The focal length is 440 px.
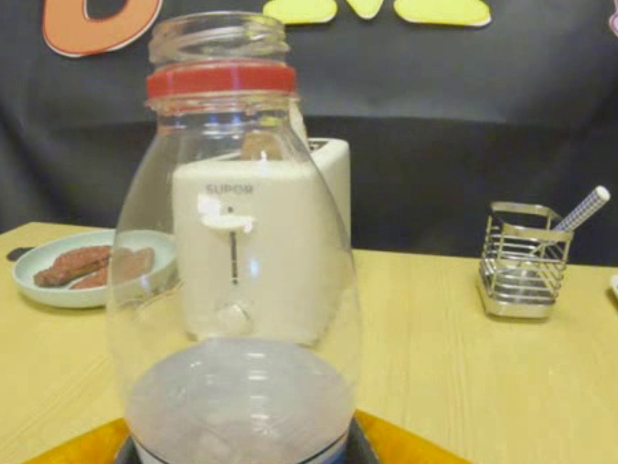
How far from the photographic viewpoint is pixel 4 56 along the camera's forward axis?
71.0 cm

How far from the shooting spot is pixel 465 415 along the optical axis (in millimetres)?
243

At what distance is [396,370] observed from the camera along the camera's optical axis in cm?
29.2

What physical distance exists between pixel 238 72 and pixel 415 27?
563 mm

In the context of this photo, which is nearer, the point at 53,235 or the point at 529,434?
the point at 529,434

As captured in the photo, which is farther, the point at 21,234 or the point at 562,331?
the point at 21,234

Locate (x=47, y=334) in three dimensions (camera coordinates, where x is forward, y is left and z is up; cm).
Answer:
(32.8, 23.1, -10.4)

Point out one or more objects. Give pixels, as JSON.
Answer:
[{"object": "clear bottle", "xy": [237, 317]}, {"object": "wire caddy", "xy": [522, 263]}, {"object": "white toaster", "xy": [330, 170]}]

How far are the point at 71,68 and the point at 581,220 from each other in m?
0.84

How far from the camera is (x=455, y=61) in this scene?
21.29 inches

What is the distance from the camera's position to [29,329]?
335 millimetres

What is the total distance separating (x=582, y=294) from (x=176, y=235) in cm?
44.4

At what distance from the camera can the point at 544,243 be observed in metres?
0.36

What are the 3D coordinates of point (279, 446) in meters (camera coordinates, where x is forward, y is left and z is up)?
(0.094, 0.005, -0.059)

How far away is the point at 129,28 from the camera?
0.65 metres

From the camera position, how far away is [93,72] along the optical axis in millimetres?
675

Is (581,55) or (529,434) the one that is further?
(581,55)

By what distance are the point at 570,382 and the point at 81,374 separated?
367 millimetres
